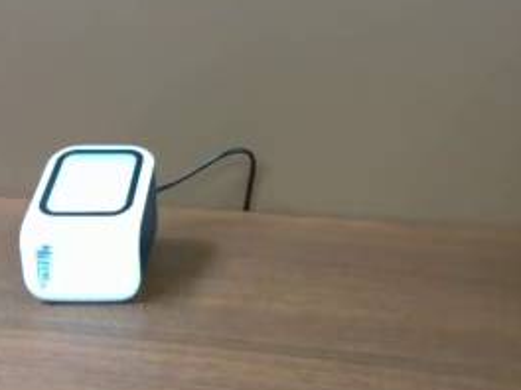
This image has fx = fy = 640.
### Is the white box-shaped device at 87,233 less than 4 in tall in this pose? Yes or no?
Yes.

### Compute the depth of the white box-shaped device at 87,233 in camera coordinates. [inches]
Approximately 18.4 in.

